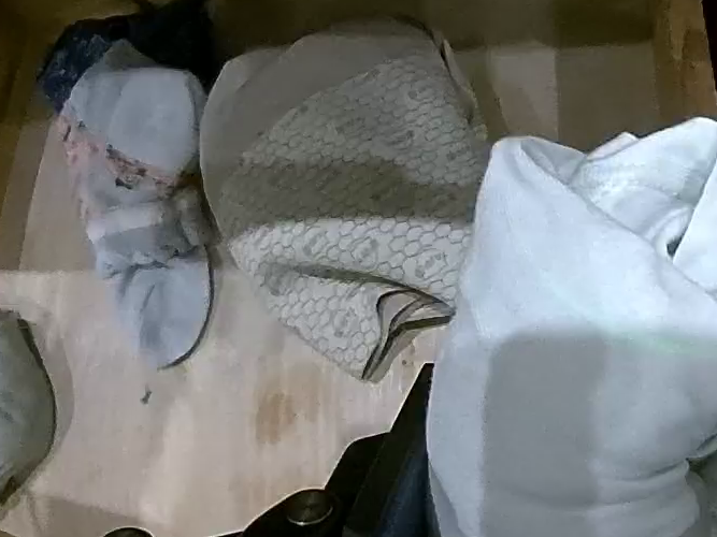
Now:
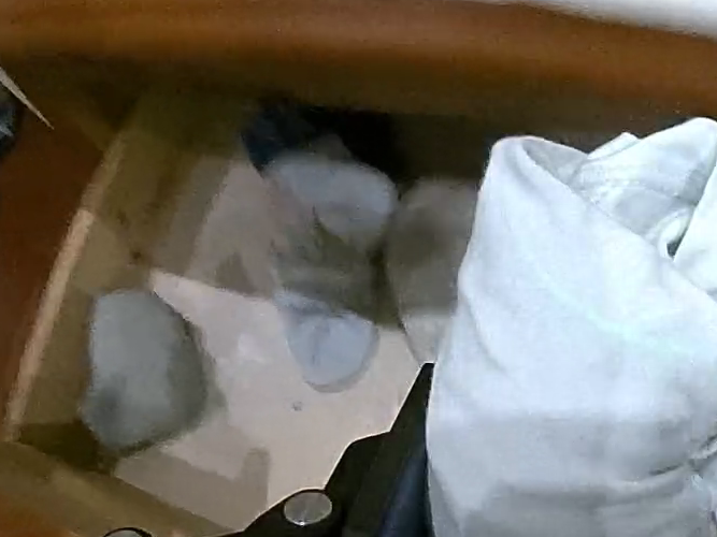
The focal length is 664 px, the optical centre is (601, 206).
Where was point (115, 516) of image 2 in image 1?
out of view
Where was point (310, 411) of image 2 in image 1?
[158, 398]
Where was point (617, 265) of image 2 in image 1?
moved
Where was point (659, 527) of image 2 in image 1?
moved
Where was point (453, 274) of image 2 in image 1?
[271, 171]
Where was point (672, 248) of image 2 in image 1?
moved
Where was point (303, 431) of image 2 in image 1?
[157, 426]
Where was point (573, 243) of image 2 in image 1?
moved
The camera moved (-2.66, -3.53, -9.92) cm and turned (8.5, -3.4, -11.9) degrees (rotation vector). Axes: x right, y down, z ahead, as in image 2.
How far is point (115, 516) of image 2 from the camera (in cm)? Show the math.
Match in image 1: out of view, so can't triangulate
Depth by eye ≈ 21.3 cm
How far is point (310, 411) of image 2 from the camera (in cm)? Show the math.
Match in image 1: (158, 398)
Lens distortion: too large to triangulate
Depth by eye ≈ 31.4 cm
